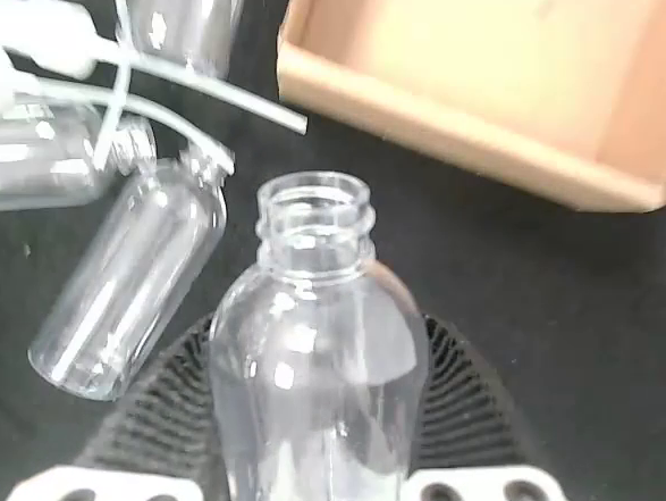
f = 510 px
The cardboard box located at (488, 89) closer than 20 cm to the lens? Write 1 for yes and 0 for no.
0
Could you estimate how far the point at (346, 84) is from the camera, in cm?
~17.7 cm
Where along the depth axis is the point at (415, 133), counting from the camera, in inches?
~8.0 in
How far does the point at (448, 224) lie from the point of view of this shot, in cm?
~24.1 cm
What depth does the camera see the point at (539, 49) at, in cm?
~23.7 cm
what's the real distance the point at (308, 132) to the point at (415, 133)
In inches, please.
~2.0 in
